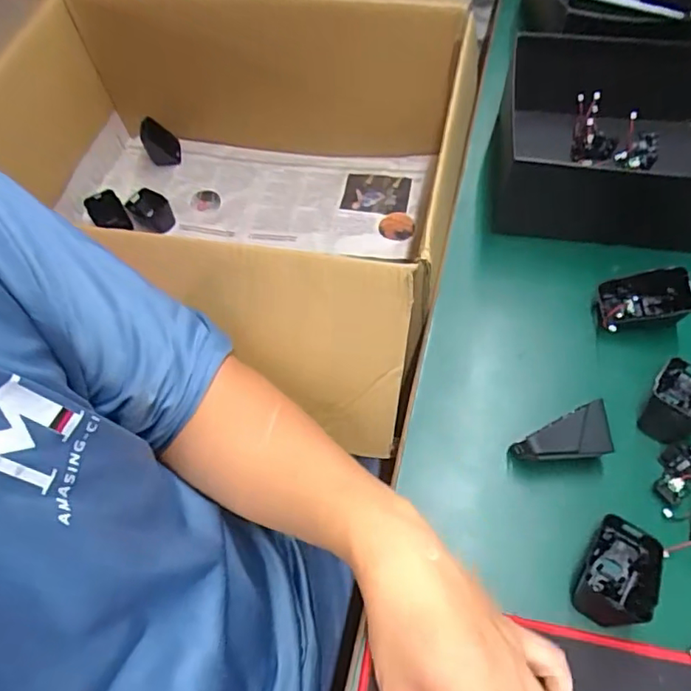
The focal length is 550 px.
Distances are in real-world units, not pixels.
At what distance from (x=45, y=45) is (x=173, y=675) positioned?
724mm

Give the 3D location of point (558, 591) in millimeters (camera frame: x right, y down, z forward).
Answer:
(147, 170, 374)

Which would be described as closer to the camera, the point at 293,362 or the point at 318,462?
the point at 318,462

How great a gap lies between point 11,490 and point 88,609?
7.6 centimetres

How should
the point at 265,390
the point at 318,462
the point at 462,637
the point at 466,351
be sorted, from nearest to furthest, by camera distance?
the point at 462,637 < the point at 318,462 < the point at 265,390 < the point at 466,351

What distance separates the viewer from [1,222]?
254 mm

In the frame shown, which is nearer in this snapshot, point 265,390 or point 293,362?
point 265,390

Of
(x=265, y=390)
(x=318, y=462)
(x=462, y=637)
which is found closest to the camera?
(x=462, y=637)

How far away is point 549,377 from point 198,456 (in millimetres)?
288

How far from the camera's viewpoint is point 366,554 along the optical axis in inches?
13.33

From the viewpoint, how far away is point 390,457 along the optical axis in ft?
1.64

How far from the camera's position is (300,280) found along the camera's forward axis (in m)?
0.46

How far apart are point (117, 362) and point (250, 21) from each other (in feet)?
1.50

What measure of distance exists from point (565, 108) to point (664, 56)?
9.5 cm

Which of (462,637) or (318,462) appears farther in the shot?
(318,462)

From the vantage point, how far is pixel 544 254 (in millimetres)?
516

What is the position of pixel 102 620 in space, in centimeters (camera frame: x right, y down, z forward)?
(-12.6, 14.3, 28.5)

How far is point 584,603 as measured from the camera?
1.212 ft

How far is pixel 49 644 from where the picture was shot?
254 millimetres

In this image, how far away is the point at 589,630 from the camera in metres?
0.36

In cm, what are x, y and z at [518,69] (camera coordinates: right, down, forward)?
(17.3, -27.4, 55.1)

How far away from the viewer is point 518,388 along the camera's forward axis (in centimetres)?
45.6

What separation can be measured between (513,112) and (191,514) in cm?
51.6
